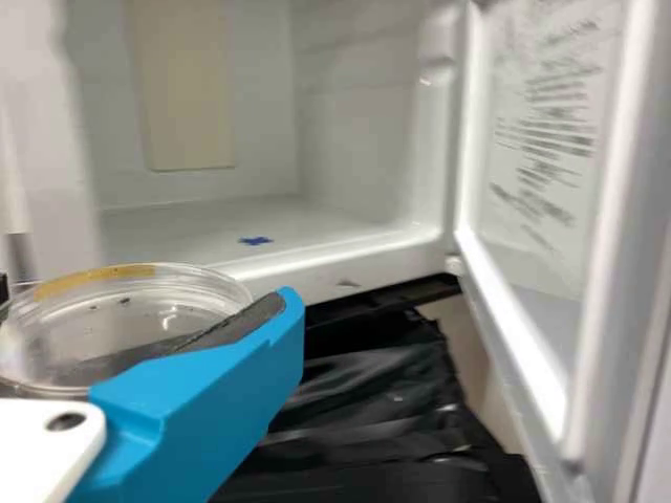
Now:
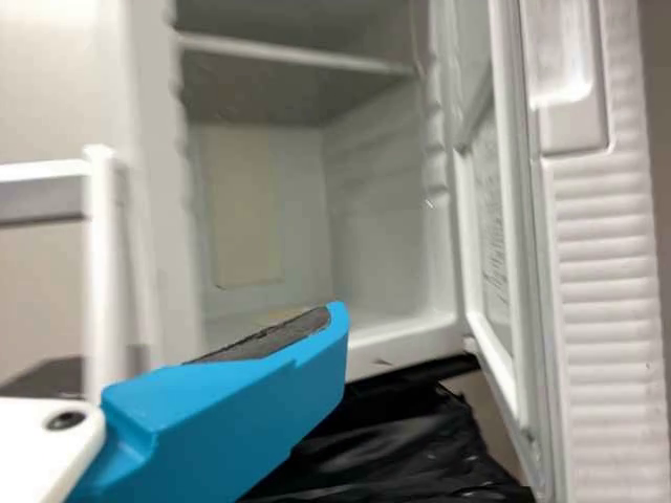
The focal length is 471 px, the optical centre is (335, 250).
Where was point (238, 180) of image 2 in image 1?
[176, 30]
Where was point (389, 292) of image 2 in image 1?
[362, 193]
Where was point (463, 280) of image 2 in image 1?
[457, 187]
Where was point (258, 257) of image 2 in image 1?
[203, 136]
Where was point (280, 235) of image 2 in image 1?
[231, 109]
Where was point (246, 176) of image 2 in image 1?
[187, 25]
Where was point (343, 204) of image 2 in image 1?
[313, 75]
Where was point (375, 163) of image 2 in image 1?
[359, 21]
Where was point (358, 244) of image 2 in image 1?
[328, 129]
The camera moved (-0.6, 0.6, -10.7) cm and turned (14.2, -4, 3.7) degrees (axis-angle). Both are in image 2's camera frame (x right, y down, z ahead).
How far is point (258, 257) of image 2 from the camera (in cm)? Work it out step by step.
In image 1: (203, 136)
Lens distortion: small
With the camera's turn undone = (203, 136) rotated by (-14.2, 4, -3.7) degrees = (238, 263)
Disparity in x = 238 - 258 = -20 px
Pixels from centre = 238 - 335 = -97 px
Depth = (focal length × move right - pixels from centre × move ahead) / disparity = (471 × (-0.6) - (-97) × (-10.7)) / (-20) = (-282.6 - 1037.9) / (-20) = -1320.5 / (-20) = 66.0 cm
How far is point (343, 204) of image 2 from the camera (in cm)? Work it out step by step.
In image 1: (313, 75)
Lens distortion: small
With the camera's turn undone = (313, 75) rotated by (-14.2, 4, -3.7) degrees = (339, 200)
Disparity in x = 339 - 343 = -4 px, too small to triangulate
Estimated depth ≈ 66.7 cm
